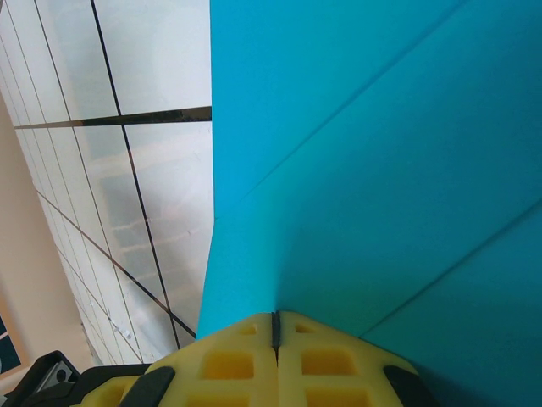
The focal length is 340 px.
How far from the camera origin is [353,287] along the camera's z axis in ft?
0.23

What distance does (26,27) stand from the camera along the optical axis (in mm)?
234

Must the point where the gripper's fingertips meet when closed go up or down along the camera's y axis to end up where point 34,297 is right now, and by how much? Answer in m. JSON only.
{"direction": "down", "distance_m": 0.130}

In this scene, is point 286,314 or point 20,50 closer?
point 286,314

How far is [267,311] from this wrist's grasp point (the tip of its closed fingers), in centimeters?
0.6

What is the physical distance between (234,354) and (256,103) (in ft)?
0.18

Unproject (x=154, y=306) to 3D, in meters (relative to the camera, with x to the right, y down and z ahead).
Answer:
(-0.069, 0.059, 0.197)

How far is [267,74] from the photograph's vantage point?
69mm

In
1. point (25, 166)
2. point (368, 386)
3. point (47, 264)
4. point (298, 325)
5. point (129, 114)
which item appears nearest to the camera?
point (368, 386)

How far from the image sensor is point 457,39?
0.04 metres

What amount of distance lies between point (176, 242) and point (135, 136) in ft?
0.15

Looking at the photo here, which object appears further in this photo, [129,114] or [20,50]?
[20,50]

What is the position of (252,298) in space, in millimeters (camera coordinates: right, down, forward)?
(-5, 27, 100)

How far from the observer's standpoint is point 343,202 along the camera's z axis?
6.4 cm

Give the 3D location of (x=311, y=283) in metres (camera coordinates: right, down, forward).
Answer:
(0.009, 0.018, 0.078)

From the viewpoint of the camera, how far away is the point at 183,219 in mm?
126

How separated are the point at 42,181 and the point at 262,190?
0.47 meters

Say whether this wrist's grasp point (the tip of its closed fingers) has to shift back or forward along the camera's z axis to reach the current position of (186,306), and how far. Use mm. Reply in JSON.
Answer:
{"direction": "forward", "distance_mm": 61}

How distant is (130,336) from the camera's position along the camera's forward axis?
290 mm

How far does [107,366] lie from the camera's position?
14.6 centimetres

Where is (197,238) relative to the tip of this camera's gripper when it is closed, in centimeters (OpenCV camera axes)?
(-2.9, -2.3, 2.9)

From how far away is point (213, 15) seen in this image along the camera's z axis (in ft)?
0.25

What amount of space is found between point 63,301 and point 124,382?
0.62 m

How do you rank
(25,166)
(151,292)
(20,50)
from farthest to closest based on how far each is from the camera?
(25,166) > (20,50) > (151,292)

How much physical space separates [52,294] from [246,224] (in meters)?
0.69

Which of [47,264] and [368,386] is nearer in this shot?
[368,386]

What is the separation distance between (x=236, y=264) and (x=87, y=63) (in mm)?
127
